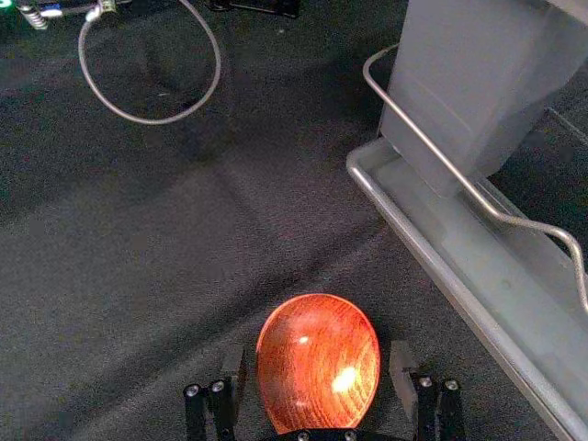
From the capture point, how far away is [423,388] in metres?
0.132

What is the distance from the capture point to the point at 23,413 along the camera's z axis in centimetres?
19.0

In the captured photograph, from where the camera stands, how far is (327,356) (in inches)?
6.99

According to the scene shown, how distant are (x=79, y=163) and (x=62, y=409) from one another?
163mm

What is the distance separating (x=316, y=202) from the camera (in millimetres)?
241

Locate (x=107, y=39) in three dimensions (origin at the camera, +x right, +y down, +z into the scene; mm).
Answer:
(-168, -165, 324)

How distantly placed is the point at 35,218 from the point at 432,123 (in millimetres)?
255

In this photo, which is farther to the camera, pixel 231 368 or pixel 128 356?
pixel 128 356

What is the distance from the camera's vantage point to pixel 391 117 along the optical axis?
0.197 meters

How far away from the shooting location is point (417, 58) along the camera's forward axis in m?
0.156

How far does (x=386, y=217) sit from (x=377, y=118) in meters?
0.086

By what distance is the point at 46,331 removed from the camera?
20.9cm

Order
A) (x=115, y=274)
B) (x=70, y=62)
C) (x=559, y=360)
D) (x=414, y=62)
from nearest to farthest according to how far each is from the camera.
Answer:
(x=414, y=62)
(x=559, y=360)
(x=115, y=274)
(x=70, y=62)

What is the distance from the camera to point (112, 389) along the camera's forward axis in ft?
0.637

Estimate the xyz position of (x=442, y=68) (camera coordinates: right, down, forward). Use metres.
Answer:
(0.061, -0.063, 0.147)

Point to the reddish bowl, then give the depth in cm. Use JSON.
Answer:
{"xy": [316, 363], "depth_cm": 17.8}

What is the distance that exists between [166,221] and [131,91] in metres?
0.129

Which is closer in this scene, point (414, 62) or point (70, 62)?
point (414, 62)
